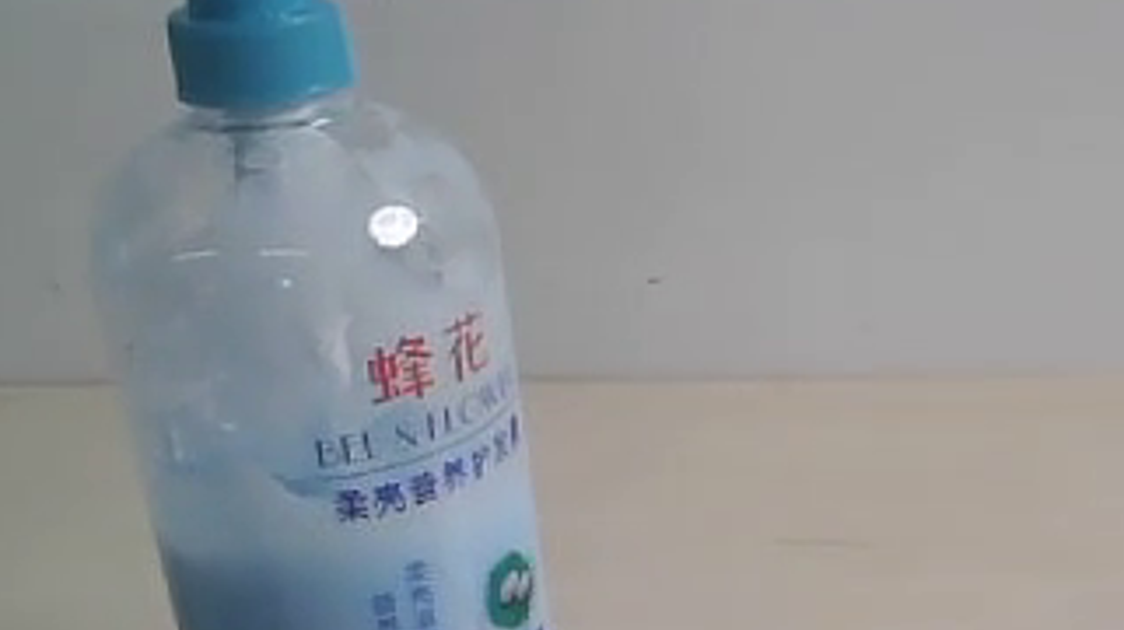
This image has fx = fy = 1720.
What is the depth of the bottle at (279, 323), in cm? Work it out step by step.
Physical span ≈ 8.1 cm
Opposite edges: (114, 364), (498, 269)
Span in the image = √((498 − 114)² + (364 − 269)²) = 396 px
Distance = focal length × physical span / span in the image = 1720 × 8.1 / 396 = 35.2 cm
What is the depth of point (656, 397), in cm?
68.2
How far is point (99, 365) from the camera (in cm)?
71.6
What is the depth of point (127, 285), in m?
0.35
